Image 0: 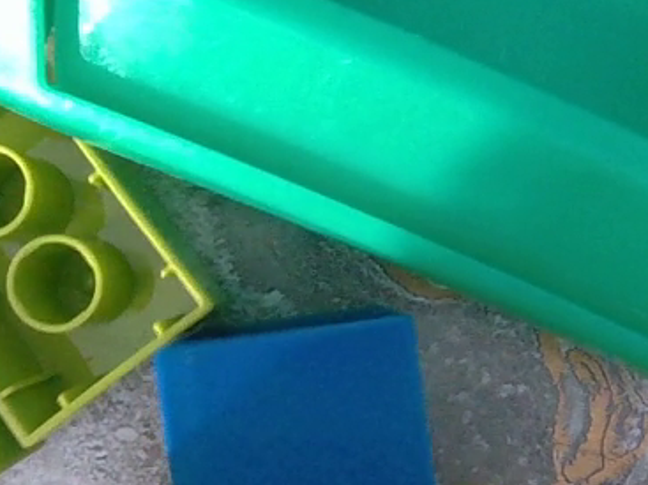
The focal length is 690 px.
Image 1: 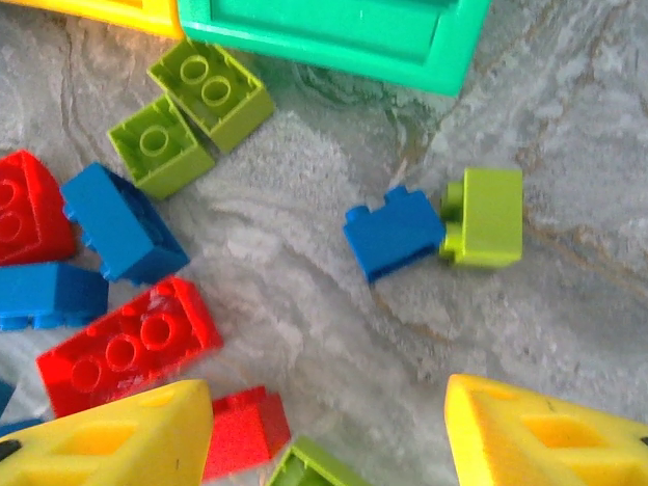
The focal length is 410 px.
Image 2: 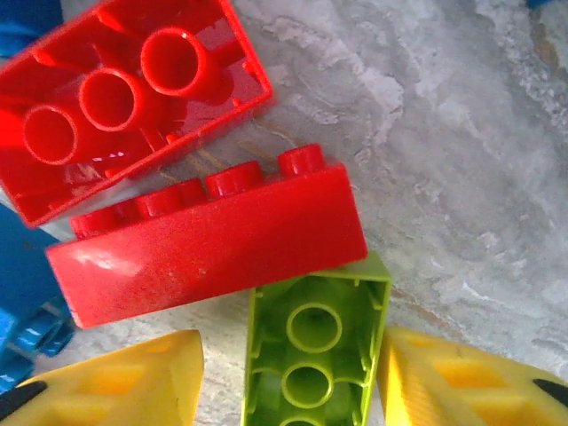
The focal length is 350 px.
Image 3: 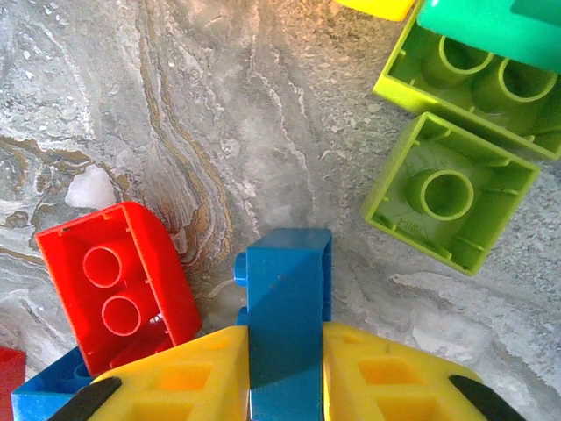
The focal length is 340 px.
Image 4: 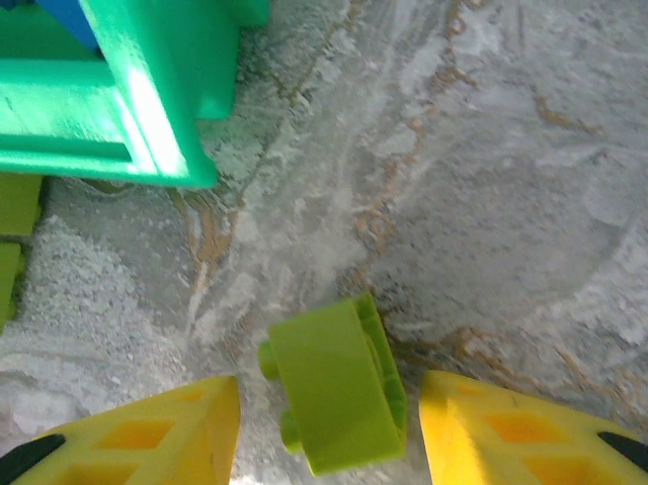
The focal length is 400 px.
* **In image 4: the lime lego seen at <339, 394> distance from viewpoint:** 0.077 m
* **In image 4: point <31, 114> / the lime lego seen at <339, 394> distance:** 0.090 m
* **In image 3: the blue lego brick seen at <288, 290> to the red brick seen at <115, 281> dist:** 0.055 m
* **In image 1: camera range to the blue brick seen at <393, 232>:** 0.141 m
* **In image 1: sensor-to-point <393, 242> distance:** 0.141 m
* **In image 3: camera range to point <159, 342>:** 0.107 m
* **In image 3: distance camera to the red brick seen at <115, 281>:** 0.102 m
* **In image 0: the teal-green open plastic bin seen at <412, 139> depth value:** 0.075 m
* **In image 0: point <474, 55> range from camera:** 0.113 m
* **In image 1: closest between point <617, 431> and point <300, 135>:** point <617, 431>
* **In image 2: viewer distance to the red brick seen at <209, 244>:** 0.070 m
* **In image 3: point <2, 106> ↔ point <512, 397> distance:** 0.206 m
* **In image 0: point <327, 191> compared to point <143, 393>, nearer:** point <327, 191>
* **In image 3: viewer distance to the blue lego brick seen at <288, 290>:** 0.084 m
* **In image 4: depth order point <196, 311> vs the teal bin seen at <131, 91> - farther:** point <196, 311>
